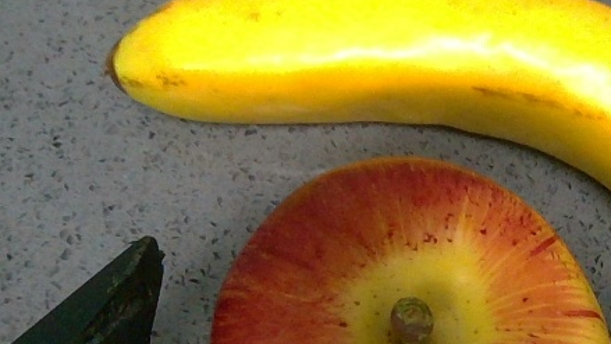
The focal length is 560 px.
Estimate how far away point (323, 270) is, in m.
0.086
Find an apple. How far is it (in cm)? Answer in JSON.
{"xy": [412, 323], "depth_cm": 8.0}
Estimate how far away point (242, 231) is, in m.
0.153
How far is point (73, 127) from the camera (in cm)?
17.2
